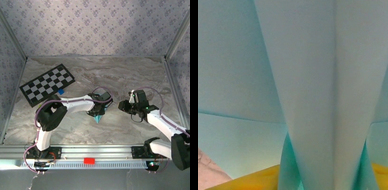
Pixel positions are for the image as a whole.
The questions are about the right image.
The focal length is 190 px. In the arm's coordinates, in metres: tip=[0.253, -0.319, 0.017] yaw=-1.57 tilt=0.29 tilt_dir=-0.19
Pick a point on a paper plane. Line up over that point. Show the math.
Paper plane: at (328, 84)
Going straight down, the gripper lands at: (323, 173)
Offset right in the picture ≈ 0.001 m
Offset up in the picture ≈ 0.045 m
Picture right, in the arm's axes = (cos(yaw), sin(yaw)) = (cos(-1.57), sin(-1.57)) = (0.001, -1.000)
Picture up, in the arm's axes = (-sin(yaw), cos(yaw)) = (1.000, 0.001)
Move = offset right × picture right + offset up × picture up = 0.001 × (0.001, -1.000) + 0.045 × (1.000, 0.001) = (0.045, -0.001) m
New position = tip + move = (0.253, -0.319) + (0.045, -0.001) = (0.298, -0.320) m
Length of the move = √(0.045² + (-0.001)²) = 0.045 m
Lined up before the move (within 0.02 m)? 0.045 ≥ 0.02, so no
